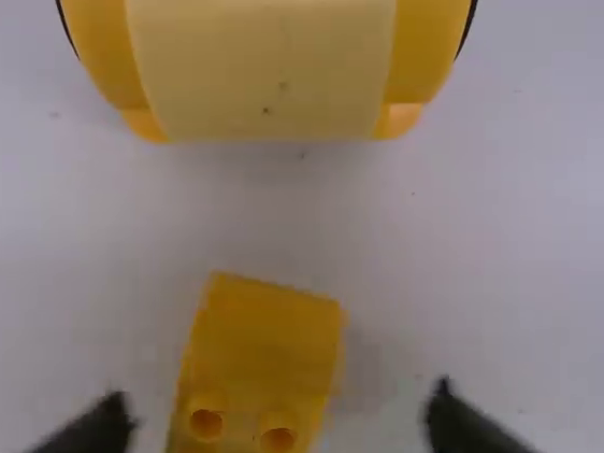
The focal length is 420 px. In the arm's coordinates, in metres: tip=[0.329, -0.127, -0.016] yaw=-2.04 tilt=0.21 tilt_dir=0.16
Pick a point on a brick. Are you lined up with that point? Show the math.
Brick: pixel (260, 366)
Where the gripper would land: (271, 414)
Gap right in the image: about -0.002 m
Gap up in the image: about 0.015 m
Image right, in the arm's axes = (cos(yaw), sin(yaw)) = (cos(-2.04), sin(-2.04)) = (-0.452, -0.892)
Image up, in the arm's axes = (-sin(yaw), cos(yaw)) = (0.892, -0.452)
Move = gap right * image right + gap up * image up = -0.002 * (-0.452, -0.892) + 0.015 * (0.892, -0.452) = (0.014, -0.005) m
Target = tip + move = (0.329, -0.127) + (0.014, -0.005) = (0.343, -0.132) m
Length of the move = sqrt(0.014^2 + (-0.005)^2) = 0.015 m
Lined up (within 0.02 m)? 0.015 < 0.02, so yes
